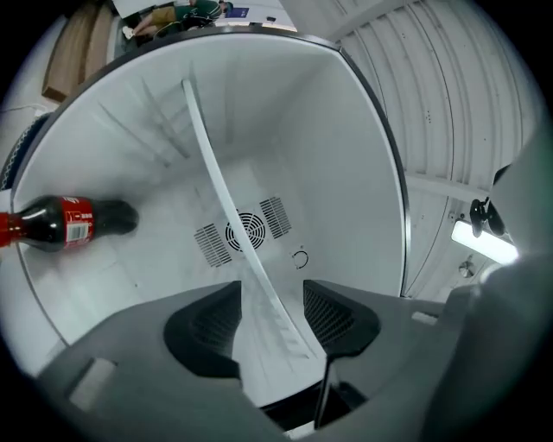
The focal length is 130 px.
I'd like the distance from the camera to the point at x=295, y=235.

28.6 cm

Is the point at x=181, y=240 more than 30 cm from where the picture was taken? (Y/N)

N

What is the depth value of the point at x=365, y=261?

17.0 cm

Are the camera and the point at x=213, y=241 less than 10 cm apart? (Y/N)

N

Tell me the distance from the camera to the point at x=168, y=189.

20.2 cm

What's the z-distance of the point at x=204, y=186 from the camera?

22.2 cm

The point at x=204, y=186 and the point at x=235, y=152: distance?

8.8 cm

